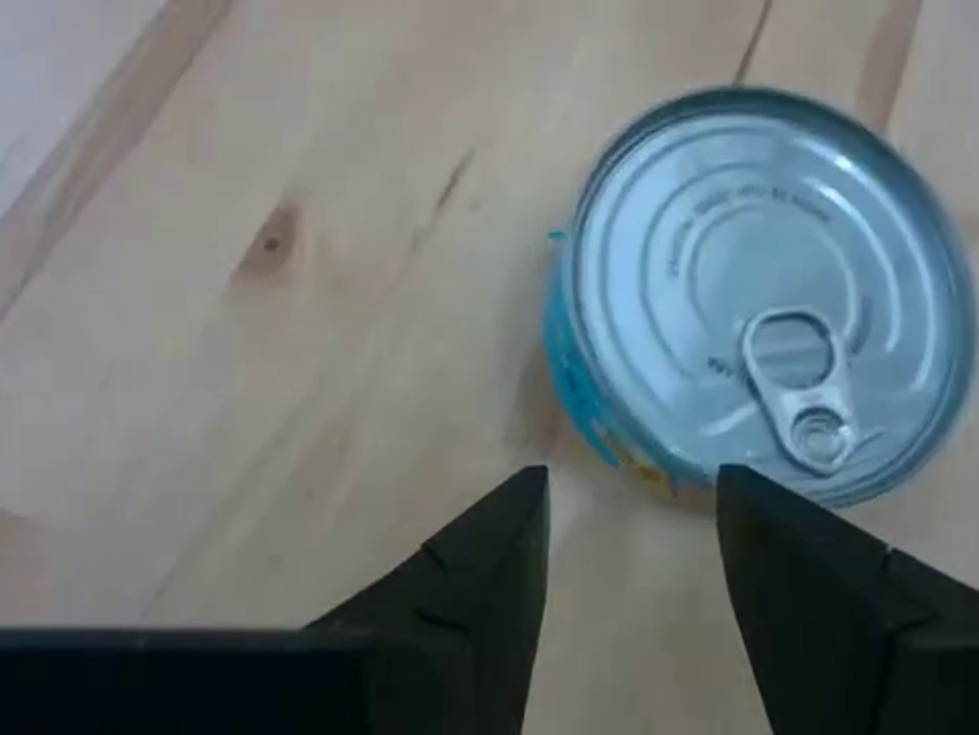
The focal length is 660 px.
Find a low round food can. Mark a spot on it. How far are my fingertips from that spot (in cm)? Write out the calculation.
Where the fingertips would meet: at (640, 489), depth ~ 11.0 cm
Low round food can: at (761, 307), depth ~ 12.5 cm
Forward = object depth - fingertip depth = 12.5 - 11.0 = 1.5 cm
Right of the fingertips ~ 2.5 cm
Down from the fingertips ~ -3.2 cm
Total distance = sqrt(forward**2 + right**2 + down**2) = sqrt(1.5**2 + 2.5**2 + (-3.2)**2) = 4.3 cm
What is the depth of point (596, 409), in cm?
11.9
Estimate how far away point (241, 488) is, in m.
0.13
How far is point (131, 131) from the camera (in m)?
0.14
